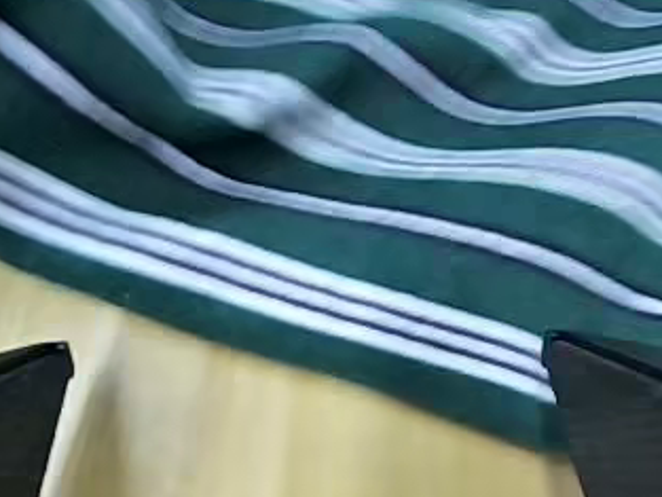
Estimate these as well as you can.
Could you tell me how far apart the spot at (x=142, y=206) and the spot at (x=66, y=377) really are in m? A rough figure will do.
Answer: 0.03 meters
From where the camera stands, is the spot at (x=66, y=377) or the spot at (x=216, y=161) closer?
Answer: The spot at (x=66, y=377)
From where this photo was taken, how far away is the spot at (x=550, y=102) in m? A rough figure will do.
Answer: 0.15 meters
